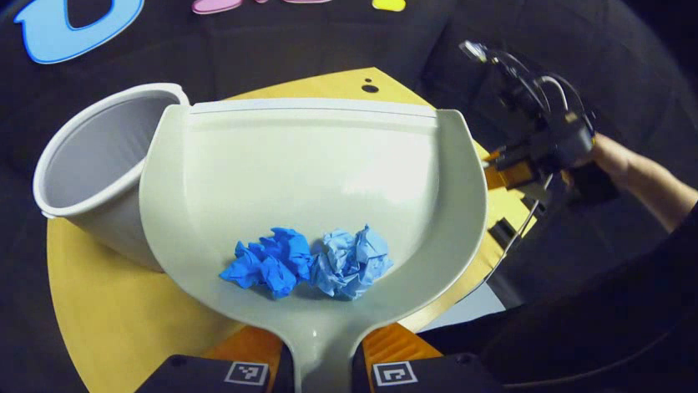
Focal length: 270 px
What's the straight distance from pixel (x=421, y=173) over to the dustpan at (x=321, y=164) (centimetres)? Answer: around 6.3 centimetres
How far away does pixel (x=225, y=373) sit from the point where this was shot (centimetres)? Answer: around 6.0 centimetres
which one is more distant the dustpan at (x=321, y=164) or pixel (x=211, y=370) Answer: the dustpan at (x=321, y=164)
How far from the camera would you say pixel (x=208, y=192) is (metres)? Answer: around 0.141 metres
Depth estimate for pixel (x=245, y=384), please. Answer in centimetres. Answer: around 5.7 centimetres
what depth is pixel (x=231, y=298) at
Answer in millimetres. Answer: around 108 millimetres
